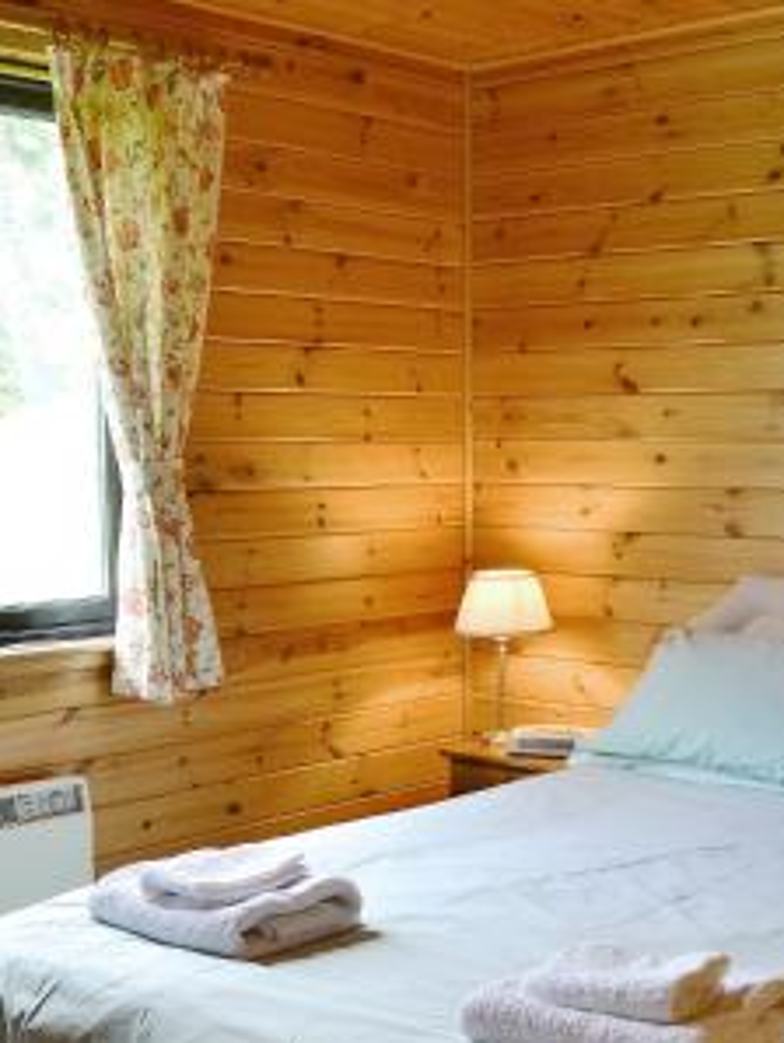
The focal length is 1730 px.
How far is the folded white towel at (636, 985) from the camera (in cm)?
210.7
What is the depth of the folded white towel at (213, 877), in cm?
266.0
